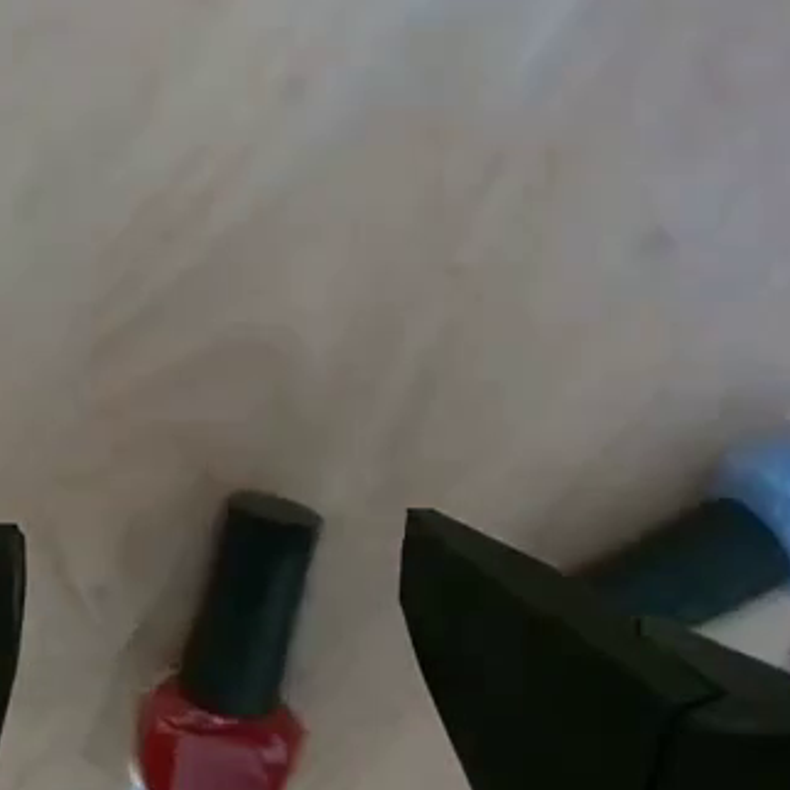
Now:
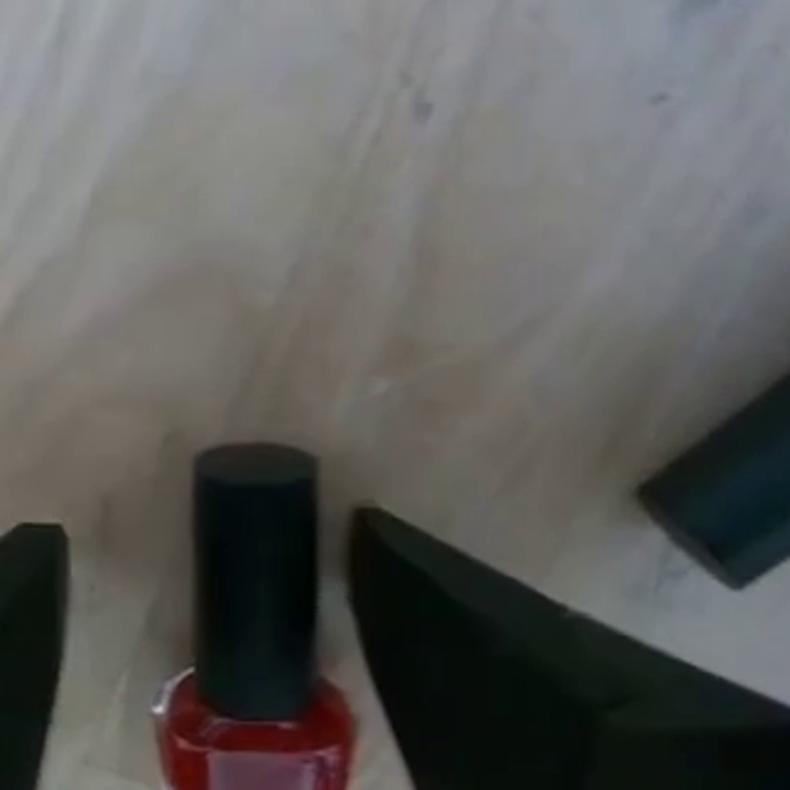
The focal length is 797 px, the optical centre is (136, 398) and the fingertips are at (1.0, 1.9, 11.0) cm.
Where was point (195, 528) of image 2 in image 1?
[211, 555]
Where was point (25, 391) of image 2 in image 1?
[91, 415]
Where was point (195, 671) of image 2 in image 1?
[179, 672]
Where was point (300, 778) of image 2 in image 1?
[252, 770]
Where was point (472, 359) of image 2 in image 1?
[444, 466]
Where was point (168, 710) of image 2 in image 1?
[153, 695]
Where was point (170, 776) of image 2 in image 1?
[140, 749]
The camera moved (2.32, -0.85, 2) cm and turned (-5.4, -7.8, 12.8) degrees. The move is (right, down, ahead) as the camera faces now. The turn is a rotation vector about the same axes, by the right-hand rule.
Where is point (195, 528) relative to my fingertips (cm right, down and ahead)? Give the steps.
In image 1: (211, 555)
Lens distortion: small
Without the rotation = (211, 555) rotated by (5.4, 7.8, -12.8) degrees = (345, 449)
Disparity in x = 345 - 195 = 150 px
Pixels from centre = 345 - 136 = 209 px
Depth = (focal length × move right - pixels from centre × move ahead) / disparity = (797 × 2.32 - 209 × 2) / 150 = (1849.04 - 418) / 150 = 1431.04 / 150 = 9.5 cm
Right of the camera = (x - centre x) × depth / focal length = (195 - 136) × 9.5 / 797 = 0.7 cm
Down from the camera = (y - centre y) × depth / focal length = (528 - 398) × 9.5 / 797 = 1.5 cm
Offset = (right, down, depth) - fingertips = (0.7, 1.5, 9.5) - (1.0, 1.9, 11.0) = (-0.3, -0.4, -1.5) cm
Is that point where the fingertips would close? yes
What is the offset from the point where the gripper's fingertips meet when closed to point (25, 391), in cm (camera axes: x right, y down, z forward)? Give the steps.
In image 1: (91, 415)
Lens distortion: small
Without the rotation = (91, 415) rotated by (5.4, 7.8, -12.8) degrees = (195, 338)
Disparity in x = 195 - 25 = 170 px
Pixels from centre = 195 - 136 = 59 px
Depth = (focal length × move right - pixels from centre × move ahead) / disparity = (797 × 2.32 - 59 × 2) / 170 = (1849.04 - 118) / 170 = 1731.04 / 170 = 10.2 cm
Right of the camera = (x - centre x) × depth / focal length = (25 - 136) × 10.2 / 797 = -1.4 cm
Down from the camera = (y - centre y) × depth / focal length = (391 - 398) × 10.2 / 797 = -0.1 cm
Offset = (right, down, depth) - fingertips = (-1.4, -0.1, 10.2) - (1.0, 1.9, 11.0) = (-2.4, -2.0, -0.8) cm
Is that point where the fingertips would close? no
